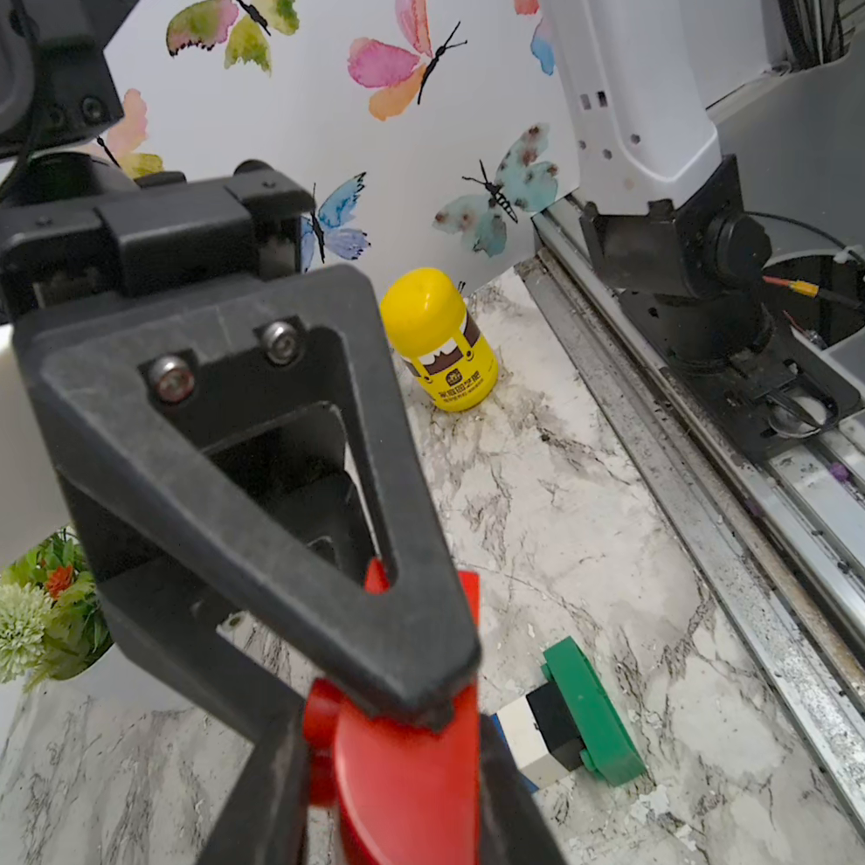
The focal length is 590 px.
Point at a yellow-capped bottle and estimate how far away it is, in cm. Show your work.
Pixel: (434, 333)
Endpoints: (402, 277), (475, 404)
Span in pixels = √((475 − 402)² + (404 − 277)²) = 146 px
Real span ≈ 13.0 cm
Depth = focal length × real span / span in pixels = 590 × 13.0 / 146 = 52.5 cm
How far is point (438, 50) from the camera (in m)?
0.603
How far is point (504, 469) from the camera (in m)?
0.494
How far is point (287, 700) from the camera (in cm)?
10.8
